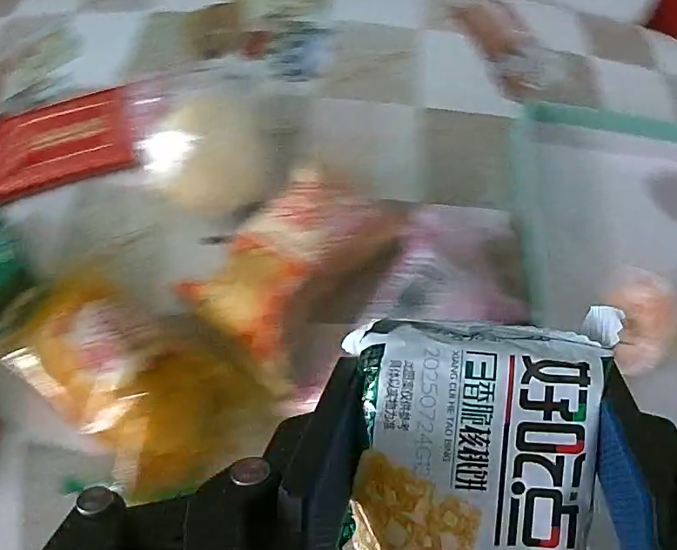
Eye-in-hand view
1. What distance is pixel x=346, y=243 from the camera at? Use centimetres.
About 21.4 cm.
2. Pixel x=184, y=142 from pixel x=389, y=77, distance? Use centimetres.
13.8 cm or so.
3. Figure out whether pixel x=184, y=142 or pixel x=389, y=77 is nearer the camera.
That's pixel x=184, y=142.
